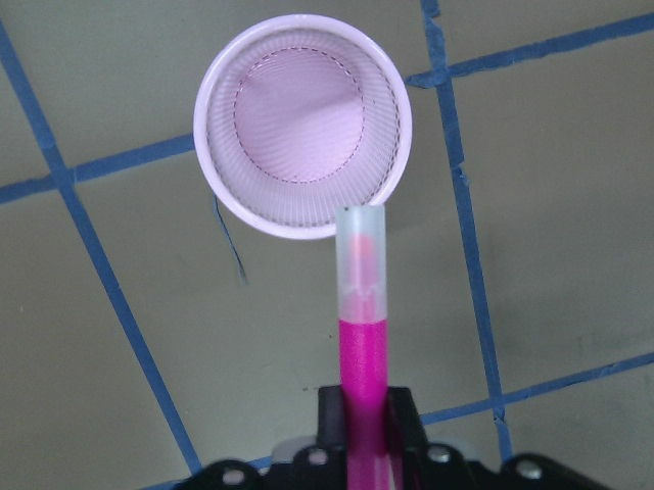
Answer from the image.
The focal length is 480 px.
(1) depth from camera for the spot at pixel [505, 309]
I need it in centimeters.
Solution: The camera is 34.2 cm from the spot at pixel [505, 309].
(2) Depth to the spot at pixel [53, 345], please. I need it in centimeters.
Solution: It's about 32.5 cm away.
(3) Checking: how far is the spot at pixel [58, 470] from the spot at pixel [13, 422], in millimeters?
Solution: Looks like 51 mm.
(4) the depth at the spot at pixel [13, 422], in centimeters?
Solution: It's 34.2 cm away.
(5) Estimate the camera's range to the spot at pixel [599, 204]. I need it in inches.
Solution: About 12.6 in.
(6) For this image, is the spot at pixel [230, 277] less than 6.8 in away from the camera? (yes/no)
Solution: No
